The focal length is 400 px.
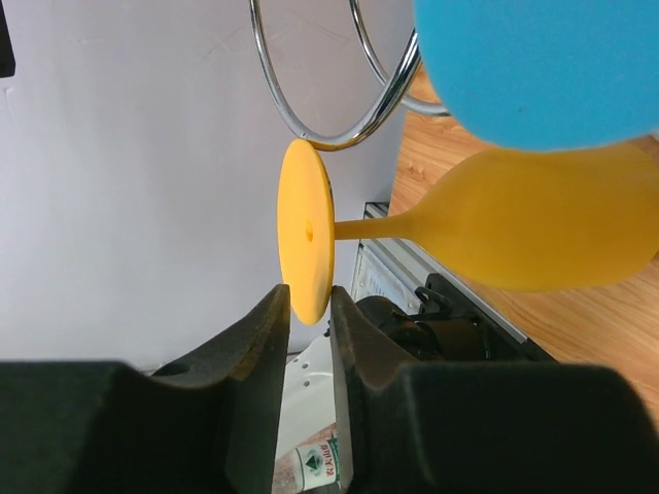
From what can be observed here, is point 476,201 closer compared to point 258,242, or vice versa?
point 476,201

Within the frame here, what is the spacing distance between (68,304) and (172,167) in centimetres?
26.0

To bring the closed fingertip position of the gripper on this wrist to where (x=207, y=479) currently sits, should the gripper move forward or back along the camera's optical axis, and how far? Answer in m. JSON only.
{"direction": "back", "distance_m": 0.096}

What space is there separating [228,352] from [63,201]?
1.787 ft

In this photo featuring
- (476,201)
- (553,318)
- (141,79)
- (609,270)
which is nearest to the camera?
(476,201)

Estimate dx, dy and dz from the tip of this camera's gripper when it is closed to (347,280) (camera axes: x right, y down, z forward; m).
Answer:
(0.044, 0.045, 0.564)

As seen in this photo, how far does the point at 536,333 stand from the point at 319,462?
0.438 metres

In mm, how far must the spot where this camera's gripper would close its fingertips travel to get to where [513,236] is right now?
88

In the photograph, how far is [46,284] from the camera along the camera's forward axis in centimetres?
55.9

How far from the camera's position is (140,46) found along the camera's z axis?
46.9cm

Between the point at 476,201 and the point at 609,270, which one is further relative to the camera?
the point at 609,270

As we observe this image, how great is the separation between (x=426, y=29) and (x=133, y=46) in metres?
0.508

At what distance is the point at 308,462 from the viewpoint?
2.069ft

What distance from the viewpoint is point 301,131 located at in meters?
0.159

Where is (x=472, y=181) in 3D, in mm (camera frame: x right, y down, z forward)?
(63, -27, 172)

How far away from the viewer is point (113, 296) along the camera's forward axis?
0.598 m

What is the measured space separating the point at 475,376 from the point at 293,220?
145mm

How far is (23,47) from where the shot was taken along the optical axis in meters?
0.436

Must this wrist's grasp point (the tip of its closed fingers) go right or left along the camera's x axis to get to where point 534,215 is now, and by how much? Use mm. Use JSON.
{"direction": "right", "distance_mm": 93}

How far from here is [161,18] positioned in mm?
463

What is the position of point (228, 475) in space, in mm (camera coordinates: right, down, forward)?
(-15, 36, 61)

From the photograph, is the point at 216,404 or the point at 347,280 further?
the point at 347,280

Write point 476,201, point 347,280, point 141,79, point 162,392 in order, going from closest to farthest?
point 162,392
point 476,201
point 141,79
point 347,280

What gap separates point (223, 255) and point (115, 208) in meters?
0.164

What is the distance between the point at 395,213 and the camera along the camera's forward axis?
1.877 feet

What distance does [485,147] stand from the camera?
1.306 feet

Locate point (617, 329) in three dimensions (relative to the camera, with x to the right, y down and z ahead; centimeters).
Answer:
(20.5, 6.0, 27.9)
